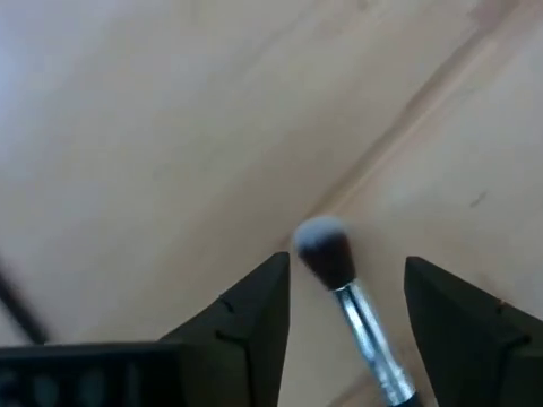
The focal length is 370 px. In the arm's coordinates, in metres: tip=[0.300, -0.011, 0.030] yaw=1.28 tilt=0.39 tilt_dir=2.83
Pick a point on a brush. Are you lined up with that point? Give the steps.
Brush: pixel (321, 244)
Spot straight below the gripper: (347, 262)
Offset right in the image ≈ -0.009 m
Offset up in the image ≈ 0.006 m
Image right, in the arm's axes = (cos(yaw), sin(yaw)) = (cos(1.28), sin(1.28)) = (0.287, 0.958)
Image up, in the arm's axes = (-sin(yaw), cos(yaw)) = (-0.958, 0.287)
Move = offset right × image right + offset up × image up = -0.009 × (0.287, 0.958) + 0.006 × (-0.958, 0.287) = (-0.008, -0.007) m
New position = tip + move = (0.300, -0.011) + (-0.008, -0.007) = (0.292, -0.018) m
Length of the move = √((-0.008)² + (-0.007)²) = 0.011 m
Lined up (within 0.02 m)? 0.011 < 0.02, so yes
